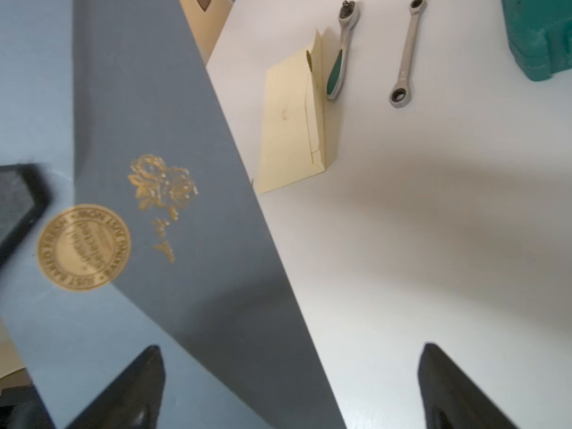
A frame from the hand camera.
the gold seal at x=83, y=247 in-plane gripper correction: left 70 mm and up 22 mm
gripper advance to level with the gold seal at x=83, y=247: 24 mm
